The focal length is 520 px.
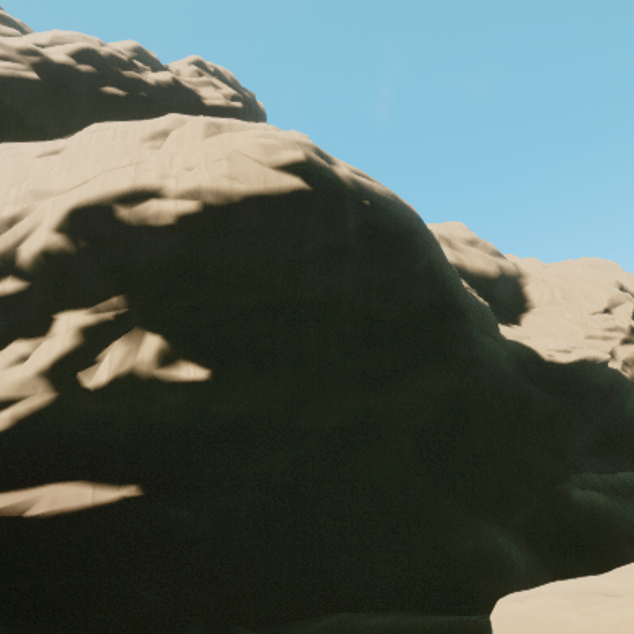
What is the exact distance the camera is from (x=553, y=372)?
155 ft

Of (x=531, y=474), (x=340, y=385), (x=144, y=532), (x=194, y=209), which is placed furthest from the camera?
(x=531, y=474)

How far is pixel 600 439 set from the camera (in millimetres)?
47198

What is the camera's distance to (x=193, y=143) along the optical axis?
3524 cm

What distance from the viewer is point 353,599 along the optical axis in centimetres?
2364

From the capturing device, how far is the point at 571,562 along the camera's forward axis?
107ft

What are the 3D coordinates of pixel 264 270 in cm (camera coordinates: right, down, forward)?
(-304, -264, 3118)

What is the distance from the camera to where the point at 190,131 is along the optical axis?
36128 millimetres

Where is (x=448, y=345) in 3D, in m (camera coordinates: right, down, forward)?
(9.68, 2.14, 37.25)

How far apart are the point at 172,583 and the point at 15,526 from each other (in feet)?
24.2

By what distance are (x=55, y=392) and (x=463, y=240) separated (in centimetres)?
6192

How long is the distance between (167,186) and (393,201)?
55.6 ft

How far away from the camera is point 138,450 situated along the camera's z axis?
81.1ft

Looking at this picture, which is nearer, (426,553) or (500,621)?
(500,621)

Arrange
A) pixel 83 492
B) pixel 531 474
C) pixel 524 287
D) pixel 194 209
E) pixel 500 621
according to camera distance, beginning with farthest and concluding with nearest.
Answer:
pixel 524 287 → pixel 531 474 → pixel 194 209 → pixel 83 492 → pixel 500 621

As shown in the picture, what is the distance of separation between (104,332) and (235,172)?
38.2 ft

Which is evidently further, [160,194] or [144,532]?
[160,194]

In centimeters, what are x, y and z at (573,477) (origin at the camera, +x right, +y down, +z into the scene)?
(1892, 1189, 3636)

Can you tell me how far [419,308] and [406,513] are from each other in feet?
50.5

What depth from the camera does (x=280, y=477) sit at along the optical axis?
26.6 m

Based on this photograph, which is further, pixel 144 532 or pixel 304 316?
pixel 304 316

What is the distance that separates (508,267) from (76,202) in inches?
2384

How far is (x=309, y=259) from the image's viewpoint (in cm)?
3297
